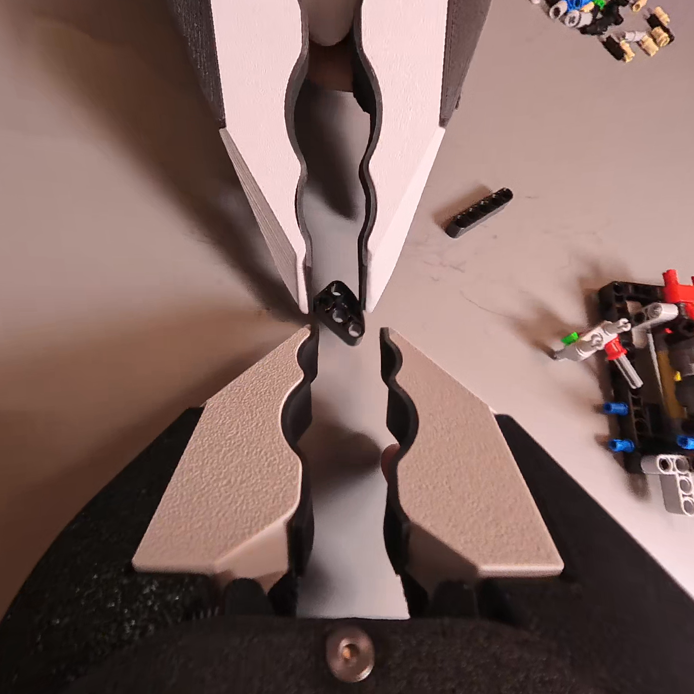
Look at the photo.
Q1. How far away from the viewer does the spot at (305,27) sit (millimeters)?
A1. 122

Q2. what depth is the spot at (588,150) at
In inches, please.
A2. 9.2

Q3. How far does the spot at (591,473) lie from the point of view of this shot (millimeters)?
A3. 170

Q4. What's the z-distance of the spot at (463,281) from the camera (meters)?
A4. 0.191

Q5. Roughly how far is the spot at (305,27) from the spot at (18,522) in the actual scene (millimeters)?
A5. 174

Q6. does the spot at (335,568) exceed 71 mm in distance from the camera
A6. Yes.

